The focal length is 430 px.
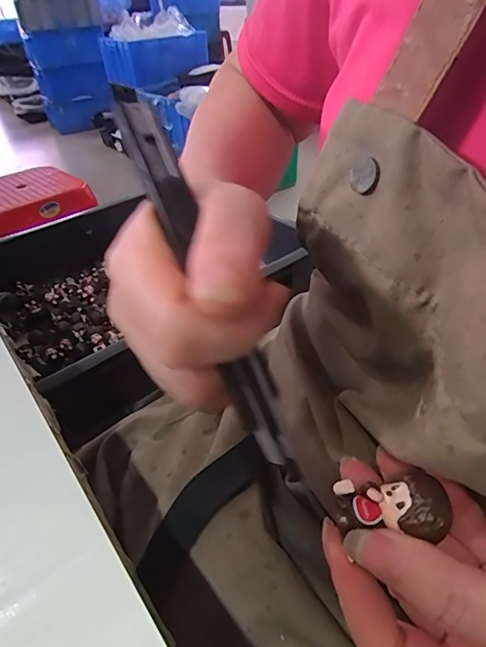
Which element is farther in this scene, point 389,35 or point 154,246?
point 389,35

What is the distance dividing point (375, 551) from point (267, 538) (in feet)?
0.334

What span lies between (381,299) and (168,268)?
0.084 meters

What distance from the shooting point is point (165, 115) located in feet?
6.377

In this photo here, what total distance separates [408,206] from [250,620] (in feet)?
0.678

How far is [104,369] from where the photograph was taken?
499 mm

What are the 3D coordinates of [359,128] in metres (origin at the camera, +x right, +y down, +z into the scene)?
(0.042, -0.070, 0.154)

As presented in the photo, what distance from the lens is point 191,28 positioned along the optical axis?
7.433ft

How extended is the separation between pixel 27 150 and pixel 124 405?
210.2 centimetres

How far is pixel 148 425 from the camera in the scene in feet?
1.097

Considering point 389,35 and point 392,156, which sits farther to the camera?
point 389,35

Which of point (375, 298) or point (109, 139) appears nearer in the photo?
point (375, 298)

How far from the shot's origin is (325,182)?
17.2 cm

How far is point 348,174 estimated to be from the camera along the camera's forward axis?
0.531 ft

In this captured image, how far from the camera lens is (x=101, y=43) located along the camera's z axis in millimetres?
2224

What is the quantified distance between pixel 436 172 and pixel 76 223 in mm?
723

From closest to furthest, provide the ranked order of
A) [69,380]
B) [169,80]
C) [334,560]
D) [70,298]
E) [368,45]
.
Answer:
[334,560] → [368,45] → [69,380] → [70,298] → [169,80]

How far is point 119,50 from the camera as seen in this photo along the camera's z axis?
2.275 metres

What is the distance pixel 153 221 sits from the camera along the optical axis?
14.7cm

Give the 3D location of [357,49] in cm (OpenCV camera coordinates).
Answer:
(4.9, -11.6, 18.3)

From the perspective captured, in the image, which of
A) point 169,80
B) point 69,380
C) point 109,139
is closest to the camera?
point 69,380

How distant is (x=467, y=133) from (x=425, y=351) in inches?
3.05

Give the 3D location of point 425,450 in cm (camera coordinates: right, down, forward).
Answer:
(6.0, 4.2, 14.3)
